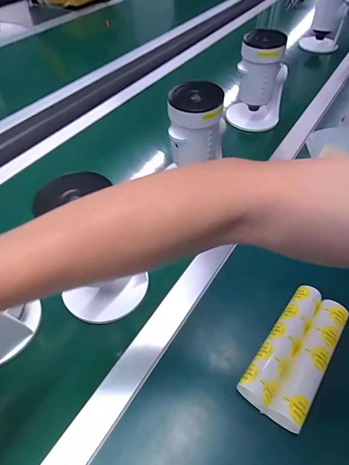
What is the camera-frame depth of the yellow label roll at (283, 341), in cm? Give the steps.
Opposite edges: (317, 290), (248, 402)
Real size across the line of sight ≈ 15.7 cm
Apparent size = √((317 - 248)² + (402 - 290)²) = 132 px
Focal length ≈ 320 px
Depth = focal length · real size / apparent size = 320 · 15.7 / 132 = 38.1 cm
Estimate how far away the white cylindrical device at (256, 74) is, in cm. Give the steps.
Opposite edges: (271, 29), (248, 132)
Real size across the line of sight ≈ 23.0 cm
Apparent size = √((271 - 248)² + (132 - 29)²) = 106 px
Depth = focal length · real size / apparent size = 320 · 23.0 / 106 = 69.4 cm
